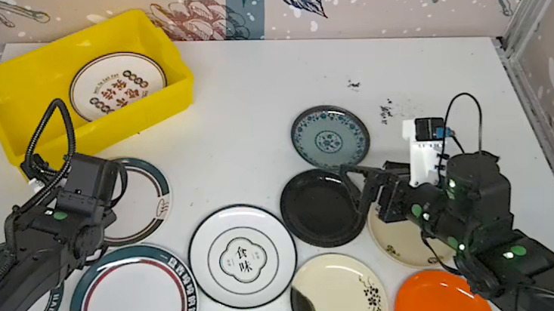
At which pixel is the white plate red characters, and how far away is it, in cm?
(103, 85), 116.2 cm
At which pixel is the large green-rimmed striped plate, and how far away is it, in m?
(134, 309), 0.857 m
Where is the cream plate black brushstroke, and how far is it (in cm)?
(338, 300), 86.7 cm
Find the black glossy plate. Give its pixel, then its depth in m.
(317, 207), 0.965 m
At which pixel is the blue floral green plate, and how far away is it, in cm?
(326, 137), 107.8 cm
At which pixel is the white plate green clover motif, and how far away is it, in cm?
(243, 255), 91.6 cm
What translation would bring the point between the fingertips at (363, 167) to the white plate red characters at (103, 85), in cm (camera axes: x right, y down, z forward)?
-46.3, -12.7, 33.7
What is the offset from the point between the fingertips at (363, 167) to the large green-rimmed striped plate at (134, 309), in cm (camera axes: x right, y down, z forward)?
-34.9, 22.6, 3.2
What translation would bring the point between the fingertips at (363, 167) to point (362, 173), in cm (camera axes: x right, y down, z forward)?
-2.3, -0.3, -8.0
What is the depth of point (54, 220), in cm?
62.5
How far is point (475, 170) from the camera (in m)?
0.633
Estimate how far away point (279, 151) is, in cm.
106.2
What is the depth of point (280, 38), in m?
1.282
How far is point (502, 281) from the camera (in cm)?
59.1
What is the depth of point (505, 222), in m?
0.630
